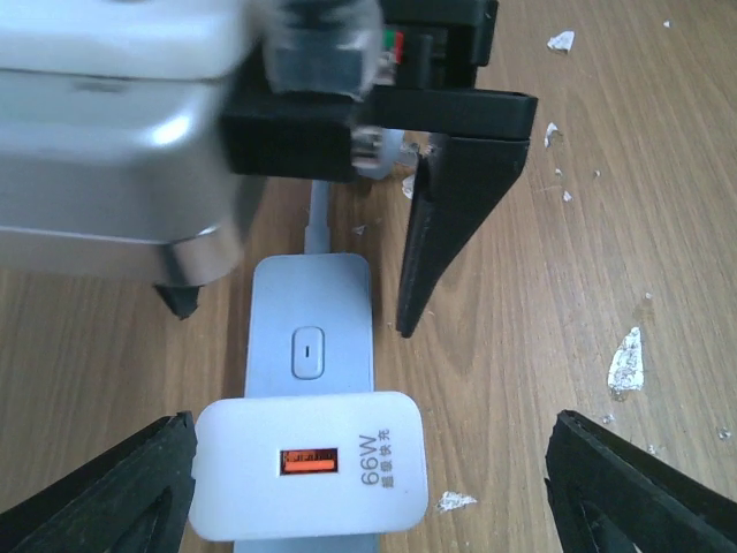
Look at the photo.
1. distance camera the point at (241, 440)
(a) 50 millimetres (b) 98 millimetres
b
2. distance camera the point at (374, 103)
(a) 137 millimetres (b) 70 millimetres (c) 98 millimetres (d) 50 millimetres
c
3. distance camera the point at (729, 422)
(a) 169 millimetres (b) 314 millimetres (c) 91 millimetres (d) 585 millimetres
a
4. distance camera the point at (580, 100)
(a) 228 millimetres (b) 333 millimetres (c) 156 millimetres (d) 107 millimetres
a
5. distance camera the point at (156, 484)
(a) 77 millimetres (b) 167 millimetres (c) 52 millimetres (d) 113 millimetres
a
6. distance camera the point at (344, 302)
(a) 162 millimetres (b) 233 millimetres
a
